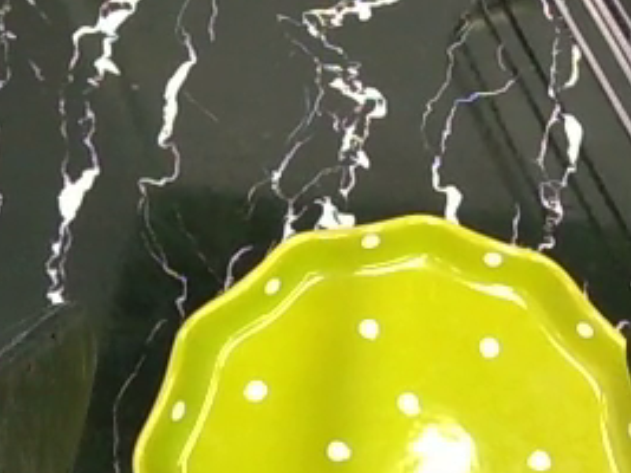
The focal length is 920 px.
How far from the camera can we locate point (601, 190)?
1.442 ft

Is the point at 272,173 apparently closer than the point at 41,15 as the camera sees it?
Yes

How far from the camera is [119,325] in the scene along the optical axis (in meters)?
0.417

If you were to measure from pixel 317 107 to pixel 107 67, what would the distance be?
10.7 cm

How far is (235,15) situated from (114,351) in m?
0.181

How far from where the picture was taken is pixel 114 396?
0.406 metres

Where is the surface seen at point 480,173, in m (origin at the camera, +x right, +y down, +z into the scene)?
(0.080, -0.030, 0.443)

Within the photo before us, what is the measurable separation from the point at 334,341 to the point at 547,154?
0.163 meters

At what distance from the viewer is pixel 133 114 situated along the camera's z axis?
45.4cm

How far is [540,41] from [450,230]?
0.166 m

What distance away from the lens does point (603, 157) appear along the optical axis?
1.463ft

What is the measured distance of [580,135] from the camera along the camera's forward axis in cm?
45.0

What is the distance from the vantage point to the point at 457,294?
0.358m

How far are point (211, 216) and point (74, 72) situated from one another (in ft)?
0.343

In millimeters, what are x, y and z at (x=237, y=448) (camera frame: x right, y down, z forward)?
(-28, 77, 341)

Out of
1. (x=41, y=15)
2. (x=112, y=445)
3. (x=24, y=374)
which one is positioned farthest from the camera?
(x=41, y=15)

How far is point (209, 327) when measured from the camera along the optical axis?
34.4 centimetres

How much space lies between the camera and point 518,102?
0.457 m

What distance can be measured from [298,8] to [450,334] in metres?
0.207

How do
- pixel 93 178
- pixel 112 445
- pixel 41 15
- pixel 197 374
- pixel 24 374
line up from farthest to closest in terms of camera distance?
1. pixel 41 15
2. pixel 93 178
3. pixel 112 445
4. pixel 197 374
5. pixel 24 374

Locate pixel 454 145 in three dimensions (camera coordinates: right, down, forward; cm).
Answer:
(6.9, -4.5, 44.8)

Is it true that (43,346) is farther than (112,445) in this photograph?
No

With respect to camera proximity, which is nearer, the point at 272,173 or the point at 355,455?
the point at 355,455
